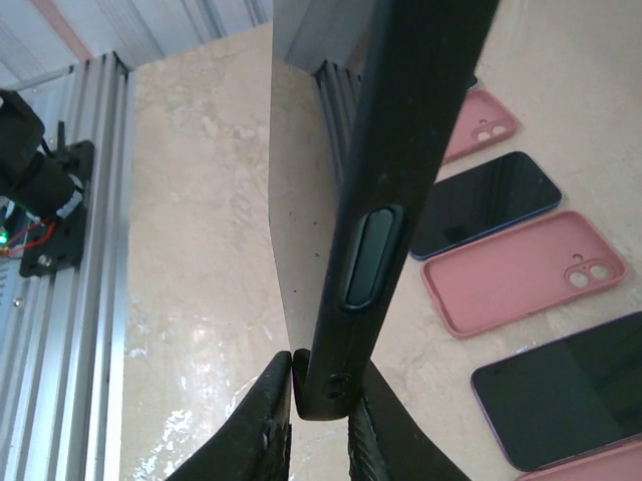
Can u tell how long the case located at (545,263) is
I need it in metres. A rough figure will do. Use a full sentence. Based on the photo, the length of the case located at (545,263) is estimated at 0.15 m.
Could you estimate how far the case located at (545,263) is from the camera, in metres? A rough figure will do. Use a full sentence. The case located at (545,263) appears at a camera distance of 0.33 m.
